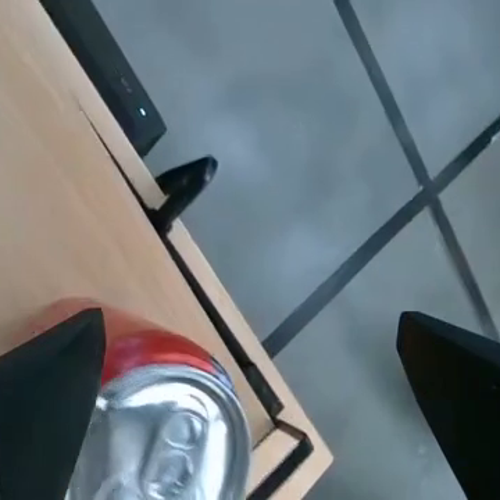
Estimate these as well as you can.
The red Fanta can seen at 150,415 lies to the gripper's left.
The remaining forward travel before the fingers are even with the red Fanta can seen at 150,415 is 4.3 centimetres.
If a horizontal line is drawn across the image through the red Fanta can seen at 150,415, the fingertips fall above it.
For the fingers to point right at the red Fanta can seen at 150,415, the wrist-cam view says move down.
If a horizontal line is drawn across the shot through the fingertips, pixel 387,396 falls below it.
